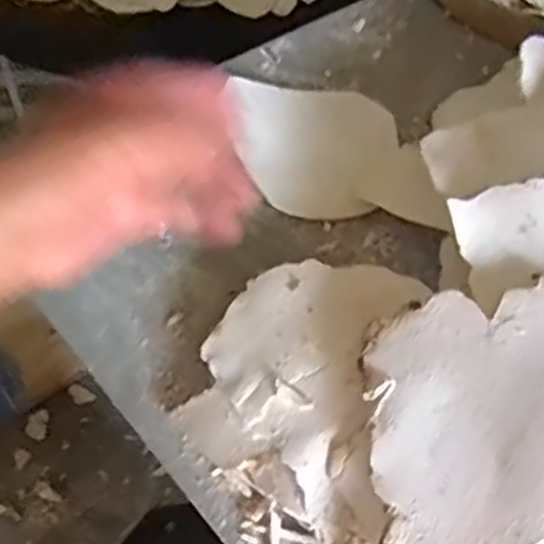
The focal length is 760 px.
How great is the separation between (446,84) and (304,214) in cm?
19.0

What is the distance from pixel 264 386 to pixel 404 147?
23.8cm

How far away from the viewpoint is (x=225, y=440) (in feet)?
1.452

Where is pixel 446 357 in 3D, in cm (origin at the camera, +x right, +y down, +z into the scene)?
(10.1, 5.0, 42.6)

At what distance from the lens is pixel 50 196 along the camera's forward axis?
0.320 m

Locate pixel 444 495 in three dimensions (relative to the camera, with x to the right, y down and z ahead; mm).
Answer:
(93, 120, 390)

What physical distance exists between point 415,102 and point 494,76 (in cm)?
8.2

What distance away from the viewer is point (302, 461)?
426mm

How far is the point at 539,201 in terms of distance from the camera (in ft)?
1.546

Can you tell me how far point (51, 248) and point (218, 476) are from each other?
7.34 inches

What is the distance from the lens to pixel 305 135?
0.586 m

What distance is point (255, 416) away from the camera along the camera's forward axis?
1.470ft

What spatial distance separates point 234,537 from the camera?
433 mm

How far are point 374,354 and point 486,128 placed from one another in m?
0.194

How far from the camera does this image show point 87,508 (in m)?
1.000

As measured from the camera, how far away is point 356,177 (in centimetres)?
57.5

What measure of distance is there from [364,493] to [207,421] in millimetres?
104

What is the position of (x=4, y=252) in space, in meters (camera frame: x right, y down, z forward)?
(-0.103, -0.006, 0.317)
